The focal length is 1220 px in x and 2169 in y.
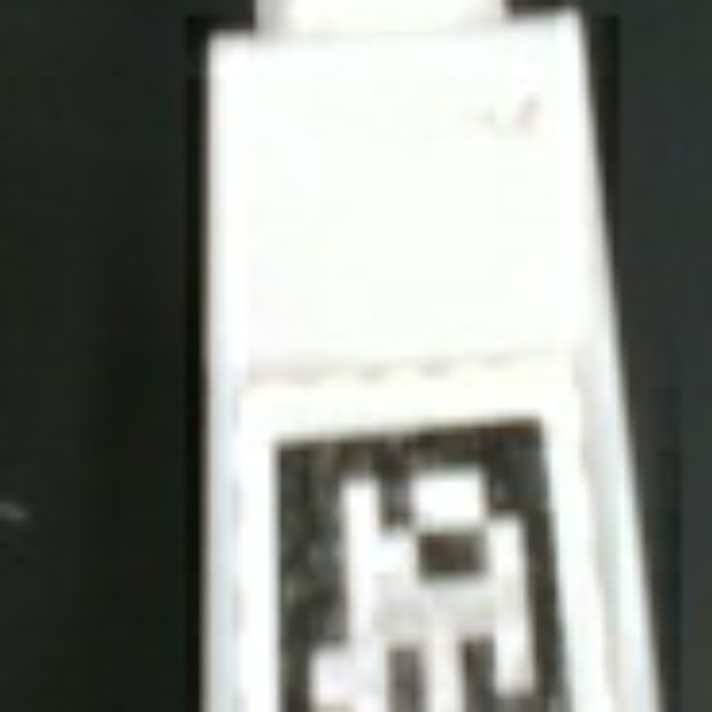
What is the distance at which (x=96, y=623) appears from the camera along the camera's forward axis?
133mm

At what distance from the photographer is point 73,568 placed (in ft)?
0.44

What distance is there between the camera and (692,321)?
0.485 feet

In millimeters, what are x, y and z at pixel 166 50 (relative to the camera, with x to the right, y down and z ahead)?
(-24, -22, 158)

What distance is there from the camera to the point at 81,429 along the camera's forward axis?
140 millimetres

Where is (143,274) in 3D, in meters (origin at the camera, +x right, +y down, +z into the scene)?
(-0.025, -0.005, 0.147)

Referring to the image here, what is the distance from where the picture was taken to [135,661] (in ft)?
0.43

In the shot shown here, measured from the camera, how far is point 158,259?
14.8 centimetres

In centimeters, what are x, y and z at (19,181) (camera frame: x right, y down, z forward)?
(-4.1, -1.2, 15.1)

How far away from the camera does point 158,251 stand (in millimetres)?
148

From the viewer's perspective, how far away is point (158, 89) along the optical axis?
156mm

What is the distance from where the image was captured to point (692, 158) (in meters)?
0.16
